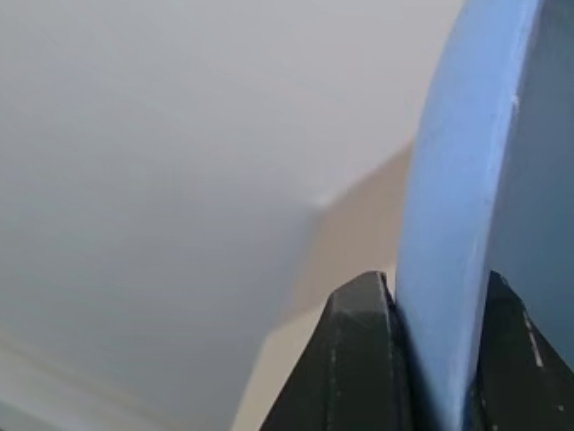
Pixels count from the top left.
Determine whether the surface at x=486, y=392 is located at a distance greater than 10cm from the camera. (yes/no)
No.

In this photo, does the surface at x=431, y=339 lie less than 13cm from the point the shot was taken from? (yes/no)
Yes.

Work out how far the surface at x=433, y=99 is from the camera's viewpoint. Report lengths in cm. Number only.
9

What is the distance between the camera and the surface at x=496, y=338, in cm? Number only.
7

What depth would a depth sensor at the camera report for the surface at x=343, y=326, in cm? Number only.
7

